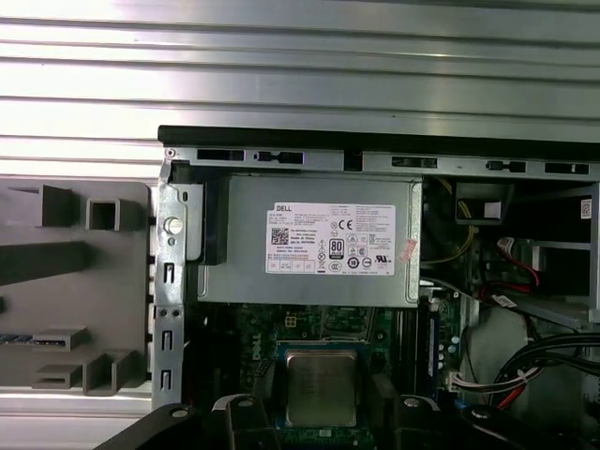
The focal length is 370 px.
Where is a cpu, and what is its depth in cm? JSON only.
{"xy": [321, 384], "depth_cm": 15.2}
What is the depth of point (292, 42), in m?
0.381
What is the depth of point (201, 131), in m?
0.208
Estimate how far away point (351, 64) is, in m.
0.383
